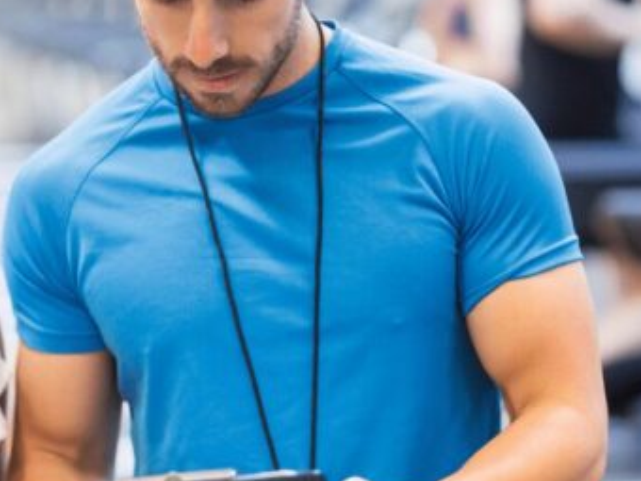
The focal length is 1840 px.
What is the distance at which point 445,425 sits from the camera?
150 centimetres

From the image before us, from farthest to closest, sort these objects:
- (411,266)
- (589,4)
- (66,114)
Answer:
1. (66,114)
2. (589,4)
3. (411,266)

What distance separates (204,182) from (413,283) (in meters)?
0.19

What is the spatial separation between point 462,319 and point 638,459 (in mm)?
3367

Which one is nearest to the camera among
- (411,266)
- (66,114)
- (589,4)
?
(411,266)

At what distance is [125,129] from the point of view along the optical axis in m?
1.52

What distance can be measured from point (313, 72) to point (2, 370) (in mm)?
374

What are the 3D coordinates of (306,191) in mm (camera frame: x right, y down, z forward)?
(-11, -39, 1474)

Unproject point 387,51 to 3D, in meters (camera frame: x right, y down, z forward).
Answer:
(0.06, -0.16, 1.54)

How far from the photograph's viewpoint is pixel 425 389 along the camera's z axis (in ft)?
4.84

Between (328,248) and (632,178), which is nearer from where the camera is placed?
(328,248)

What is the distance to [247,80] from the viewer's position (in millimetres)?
1424

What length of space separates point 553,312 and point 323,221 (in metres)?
0.19

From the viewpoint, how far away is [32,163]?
60.4 inches

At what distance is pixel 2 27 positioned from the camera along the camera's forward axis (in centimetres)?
1126

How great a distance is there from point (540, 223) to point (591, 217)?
8.32 ft

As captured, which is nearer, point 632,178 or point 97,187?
point 97,187

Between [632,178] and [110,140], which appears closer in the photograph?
[110,140]

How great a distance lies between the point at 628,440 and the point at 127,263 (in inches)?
143

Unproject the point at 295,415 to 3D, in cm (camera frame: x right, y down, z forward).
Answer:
(-2, 14, 147)

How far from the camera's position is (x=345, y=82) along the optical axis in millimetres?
1501

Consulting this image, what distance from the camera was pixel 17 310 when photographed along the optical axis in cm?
155

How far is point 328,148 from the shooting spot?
1.48m
